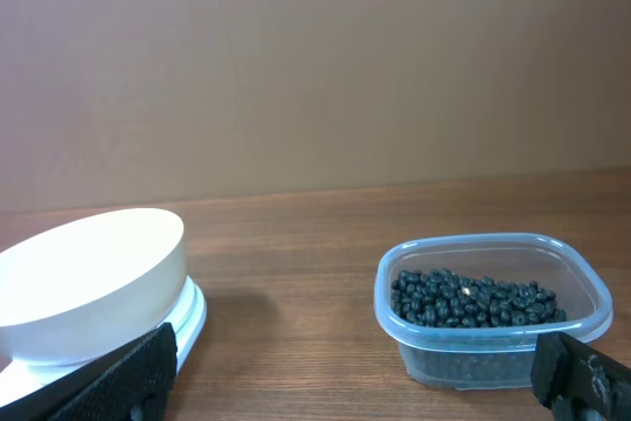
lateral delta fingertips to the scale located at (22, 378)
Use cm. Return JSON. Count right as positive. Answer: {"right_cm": -28.0}
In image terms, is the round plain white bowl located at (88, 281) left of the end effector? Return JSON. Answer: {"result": true}
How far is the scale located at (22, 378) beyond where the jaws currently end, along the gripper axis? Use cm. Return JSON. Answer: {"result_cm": 15.1}
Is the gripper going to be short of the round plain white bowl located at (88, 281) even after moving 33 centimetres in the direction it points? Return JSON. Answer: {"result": false}
